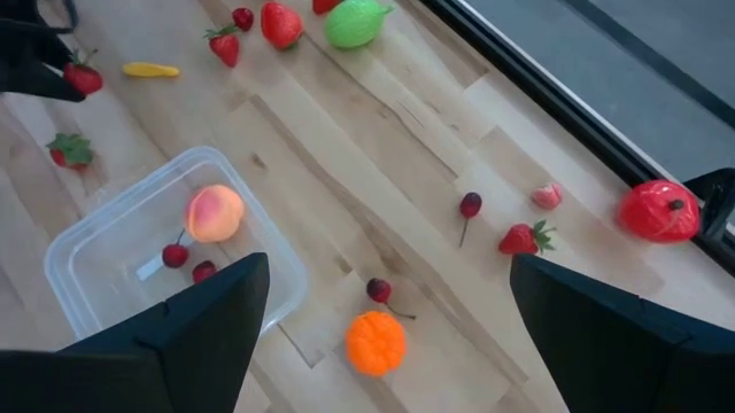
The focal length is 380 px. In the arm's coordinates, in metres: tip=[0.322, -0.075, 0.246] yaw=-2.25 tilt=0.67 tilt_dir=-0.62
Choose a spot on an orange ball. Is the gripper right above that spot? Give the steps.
Orange ball: at (373, 337)
Where the gripper would land: (390, 309)
Error right in the image ≈ -0.015 m
Error up in the image ≈ -0.025 m
Image right, in the arm's axes = (cos(yaw), sin(yaw)) = (cos(-2.25), sin(-2.25)) = (-0.628, -0.778)
Image up, in the arm's axes = (-sin(yaw), cos(yaw)) = (0.778, -0.628)
Move = error right × image right + error up × image up = -0.015 × (-0.628, -0.778) + (-0.025) × (0.778, -0.628) = (-0.010, 0.027) m
Goal = tip + move = (0.322, -0.075) + (-0.010, 0.027) = (0.312, -0.048) m
Distance to move = √((-0.010)² + 0.027²) = 0.029 m
Lined up (within 0.02 m)? 0.029 ≥ 0.02, so no
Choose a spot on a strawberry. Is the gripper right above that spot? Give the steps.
Strawberry: at (526, 240)
Where the gripper would land: (390, 309)
Error right in the image ≈ 0.126 m
Error up in the image ≈ 0.061 m
Image right, in the arm's axes = (cos(yaw), sin(yaw)) = (cos(-2.25), sin(-2.25)) = (-0.628, -0.778)
Image up, in the arm's axes = (-sin(yaw), cos(yaw)) = (0.778, -0.628)
Move = error right × image right + error up × image up = 0.126 × (-0.628, -0.778) + 0.061 × (0.778, -0.628) = (-0.032, -0.136) m
Goal = tip + move = (0.322, -0.075) + (-0.032, -0.136) = (0.290, -0.211) m
Distance to move = √((-0.032)² + (-0.136)²) = 0.140 m
Lined up (within 0.02 m)? 0.140 ≥ 0.02, so no
